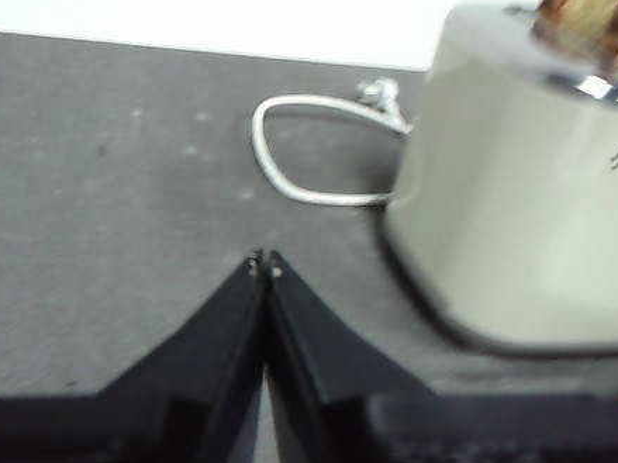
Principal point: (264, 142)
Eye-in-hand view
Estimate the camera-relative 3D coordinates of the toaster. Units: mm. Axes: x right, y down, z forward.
(148, 35, 338)
